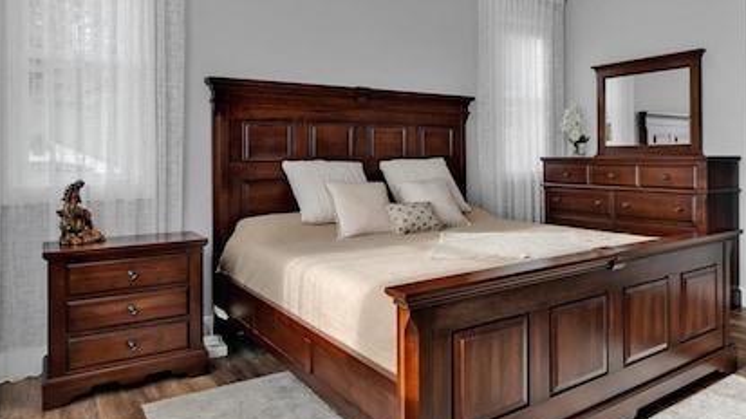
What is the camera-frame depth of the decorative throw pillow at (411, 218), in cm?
352.3
